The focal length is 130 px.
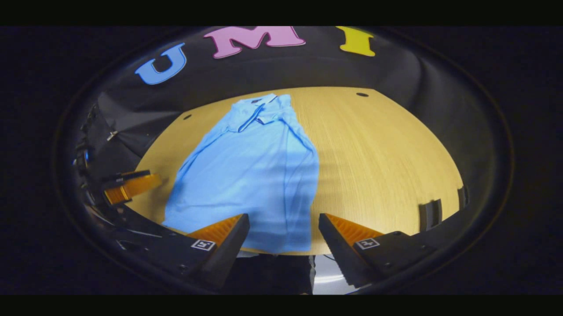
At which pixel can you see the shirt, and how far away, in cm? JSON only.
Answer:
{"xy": [250, 171], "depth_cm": 25.8}

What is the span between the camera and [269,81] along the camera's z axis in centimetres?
51.0

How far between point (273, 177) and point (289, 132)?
0.140 metres

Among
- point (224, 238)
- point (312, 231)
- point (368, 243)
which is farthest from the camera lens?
point (312, 231)

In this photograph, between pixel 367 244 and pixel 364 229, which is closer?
pixel 367 244

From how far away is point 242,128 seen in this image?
36.0cm

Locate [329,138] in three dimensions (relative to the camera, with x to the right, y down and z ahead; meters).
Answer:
(0.109, -0.078, 0.285)

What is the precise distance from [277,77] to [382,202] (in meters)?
0.674

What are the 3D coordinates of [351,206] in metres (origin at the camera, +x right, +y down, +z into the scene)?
(0.115, 0.071, 0.188)

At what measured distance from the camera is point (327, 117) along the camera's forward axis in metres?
0.336

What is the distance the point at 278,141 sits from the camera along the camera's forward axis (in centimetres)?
29.8

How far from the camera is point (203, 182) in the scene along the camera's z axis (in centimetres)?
25.4

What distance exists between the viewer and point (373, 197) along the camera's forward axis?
0.607 ft

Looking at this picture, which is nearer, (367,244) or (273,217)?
(367,244)

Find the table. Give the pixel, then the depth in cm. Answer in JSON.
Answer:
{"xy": [387, 167], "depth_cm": 21.0}

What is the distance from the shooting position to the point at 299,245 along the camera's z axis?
0.161 m

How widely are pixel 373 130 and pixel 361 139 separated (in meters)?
0.072

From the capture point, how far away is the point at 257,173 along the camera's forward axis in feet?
0.827

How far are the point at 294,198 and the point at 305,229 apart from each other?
6.2 cm
